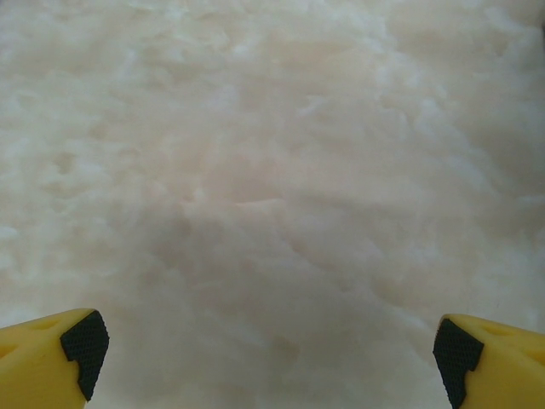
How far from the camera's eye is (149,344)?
0.462 feet

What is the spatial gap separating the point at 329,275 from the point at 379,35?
0.15 meters

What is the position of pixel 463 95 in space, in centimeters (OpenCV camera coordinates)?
(11.0, -6.2, 18.5)

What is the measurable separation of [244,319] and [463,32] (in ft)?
0.69

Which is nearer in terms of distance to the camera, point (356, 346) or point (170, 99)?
point (356, 346)

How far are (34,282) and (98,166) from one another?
0.209 ft

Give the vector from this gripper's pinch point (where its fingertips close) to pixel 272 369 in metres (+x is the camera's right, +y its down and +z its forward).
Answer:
(0.001, 0.031, 0.041)

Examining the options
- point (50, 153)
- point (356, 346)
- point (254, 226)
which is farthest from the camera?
point (50, 153)

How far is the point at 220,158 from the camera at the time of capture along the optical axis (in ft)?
0.57

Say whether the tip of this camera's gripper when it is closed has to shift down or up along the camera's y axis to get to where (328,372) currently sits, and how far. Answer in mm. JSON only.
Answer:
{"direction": "down", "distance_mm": 32}

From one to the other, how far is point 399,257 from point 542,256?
0.06 meters

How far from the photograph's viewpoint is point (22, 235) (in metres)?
0.16

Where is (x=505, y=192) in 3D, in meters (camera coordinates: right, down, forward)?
(0.116, -0.007, 0.161)

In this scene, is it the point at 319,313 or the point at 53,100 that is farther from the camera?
the point at 53,100

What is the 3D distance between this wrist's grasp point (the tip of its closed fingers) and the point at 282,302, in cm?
5.2

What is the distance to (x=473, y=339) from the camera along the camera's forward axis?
0.08m

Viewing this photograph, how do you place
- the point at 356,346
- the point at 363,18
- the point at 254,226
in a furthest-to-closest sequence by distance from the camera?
1. the point at 363,18
2. the point at 254,226
3. the point at 356,346

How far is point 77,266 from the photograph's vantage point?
0.511 feet

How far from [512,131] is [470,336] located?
143 millimetres

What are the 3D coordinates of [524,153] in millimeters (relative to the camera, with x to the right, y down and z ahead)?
(131, -27, 168)

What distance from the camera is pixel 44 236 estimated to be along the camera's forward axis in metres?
0.16

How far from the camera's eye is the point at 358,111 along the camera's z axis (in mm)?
183

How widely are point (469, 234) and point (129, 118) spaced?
0.19 metres

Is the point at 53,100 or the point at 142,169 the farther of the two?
the point at 53,100

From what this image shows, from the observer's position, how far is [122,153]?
0.18 metres

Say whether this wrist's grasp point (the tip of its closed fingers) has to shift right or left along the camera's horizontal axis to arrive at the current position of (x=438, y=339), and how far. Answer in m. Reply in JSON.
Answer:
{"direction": "right", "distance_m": 0.047}

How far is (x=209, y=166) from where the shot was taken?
0.17m
